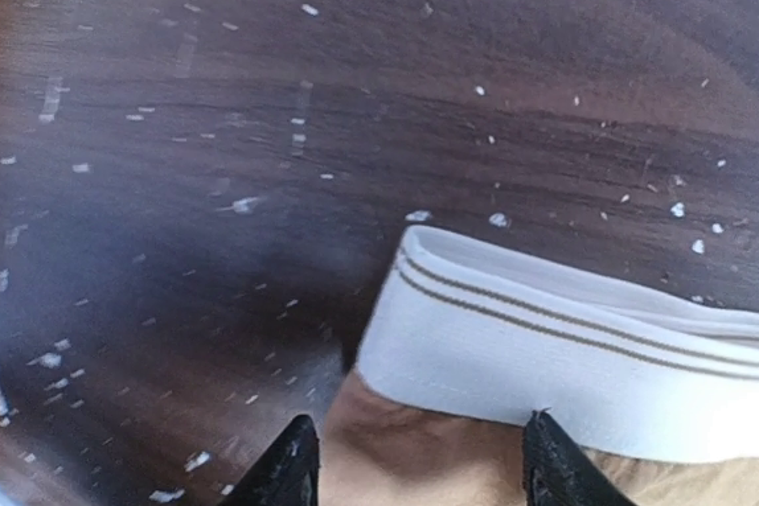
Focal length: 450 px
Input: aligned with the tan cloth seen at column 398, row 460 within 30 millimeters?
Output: yes
